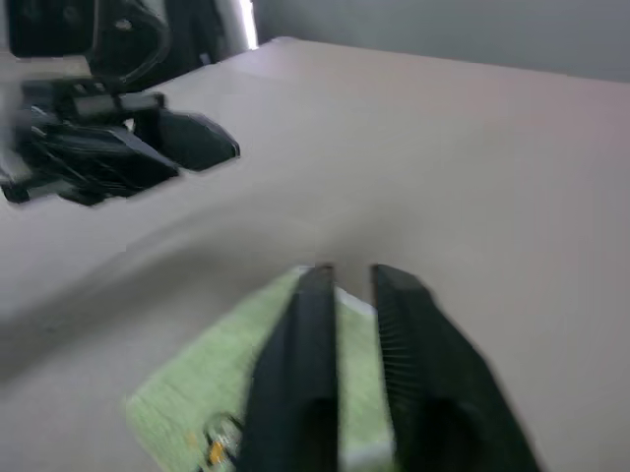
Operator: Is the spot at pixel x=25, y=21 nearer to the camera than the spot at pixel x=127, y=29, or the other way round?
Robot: The spot at pixel x=25, y=21
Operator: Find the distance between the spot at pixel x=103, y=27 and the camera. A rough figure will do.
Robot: Approximately 19 centimeters
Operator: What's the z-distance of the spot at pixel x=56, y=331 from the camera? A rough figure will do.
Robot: Approximately 28 centimeters
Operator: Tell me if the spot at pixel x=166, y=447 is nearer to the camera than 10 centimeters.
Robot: No
